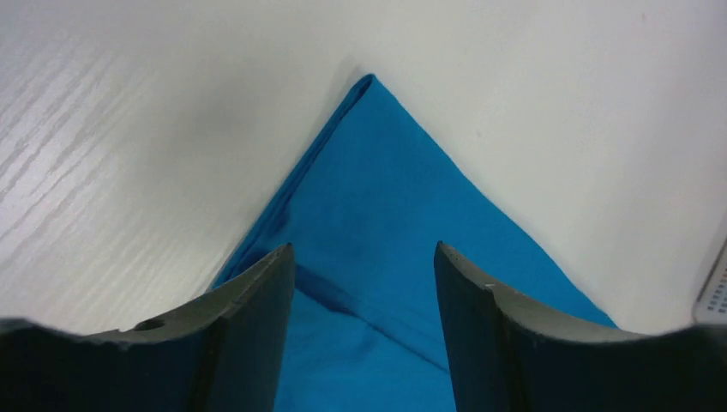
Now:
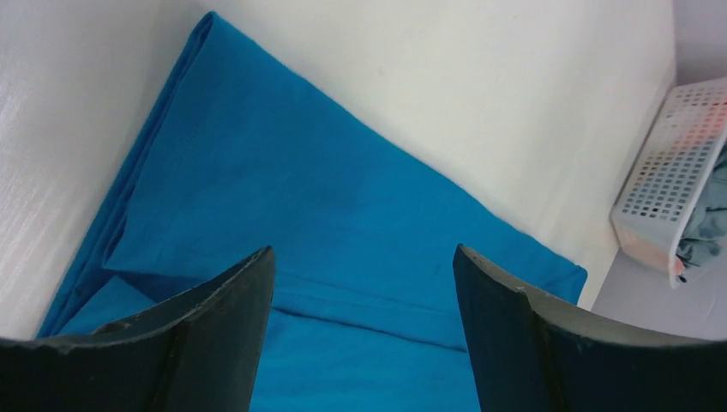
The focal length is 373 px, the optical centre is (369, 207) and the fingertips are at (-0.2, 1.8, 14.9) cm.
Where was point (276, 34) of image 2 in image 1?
[410, 95]
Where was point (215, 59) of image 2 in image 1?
[367, 109]
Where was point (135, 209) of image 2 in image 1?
[292, 208]
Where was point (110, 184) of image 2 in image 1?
[280, 187]
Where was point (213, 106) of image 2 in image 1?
[358, 141]
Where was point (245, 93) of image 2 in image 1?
[382, 136]
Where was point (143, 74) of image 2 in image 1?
[318, 112]
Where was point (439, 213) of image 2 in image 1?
[518, 266]
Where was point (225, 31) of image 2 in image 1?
[378, 88]
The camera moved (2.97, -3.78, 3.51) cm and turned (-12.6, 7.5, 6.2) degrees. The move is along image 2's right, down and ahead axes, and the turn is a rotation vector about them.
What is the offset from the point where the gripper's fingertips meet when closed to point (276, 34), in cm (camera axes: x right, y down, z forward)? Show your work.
Same point in image 1: (410, 95)
Lens distortion: small
Without the rotation = (410, 95) rotated by (12.6, -7.5, -6.2) degrees = (344, -3)
Disparity in x = 344 - 276 = 68 px
Pixels from centre = 344 - 369 = -25 px
Depth = (focal length · move right - pixels from centre · move ahead) / disparity = (373 · 2.97 - (-25) · 3.51) / 68 = (1107.81 - (-87.75)) / 68 = 1195.56 / 68 = 17.6 cm
Right of the camera = (x - centre x) · depth / focal length = (276 - 369) · 17.6 / 373 = -4.4 cm
Down from the camera = (y - centre y) · depth / focal length = (34 - 207) · 17.6 / 373 = -8.2 cm
From the fingertips = (right, down, depth) - fingertips = (-4.4, -8.2, 17.6) - (-0.2, 1.8, 14.9) = (-4.2, -10.0, 2.7) cm
Between the fingers? no
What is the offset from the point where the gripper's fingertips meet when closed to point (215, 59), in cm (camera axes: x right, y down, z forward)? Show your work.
Same point in image 1: (367, 109)
Lens distortion: small
Without the rotation = (367, 109) rotated by (12.6, -7.5, -6.2) degrees = (299, 16)
Disparity in x = 299 - 215 = 84 px
Pixels from centre = 299 - 369 = -70 px
Depth = (focal length · move right - pixels from centre · move ahead) / disparity = (373 · 2.97 - (-70) · 3.51) / 84 = (1107.81 - (-245.7)) / 84 = 1353.51 / 84 = 16.1 cm
Right of the camera = (x - centre x) · depth / focal length = (215 - 369) · 16.1 / 373 = -6.6 cm
Down from the camera = (y - centre y) · depth / focal length = (59 - 207) · 16.1 / 373 = -6.4 cm
From the fingertips = (right, down, depth) - fingertips = (-6.6, -6.4, 16.1) - (-0.2, 1.8, 14.9) = (-6.4, -8.2, 1.2) cm
Between the fingers? no
